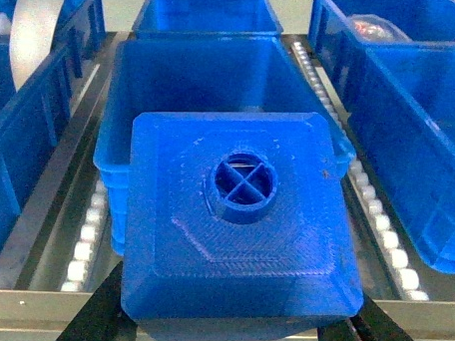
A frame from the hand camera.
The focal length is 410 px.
[request] Next, the distance between the crate at pixel (429, 122) and the blue container at pixel (238, 236). Use millimeters. Roughly is fine.
[reply] 580 mm
[request] The blue container at pixel (238, 236) width in millimeters? Roughly is fine.
[reply] 41 mm
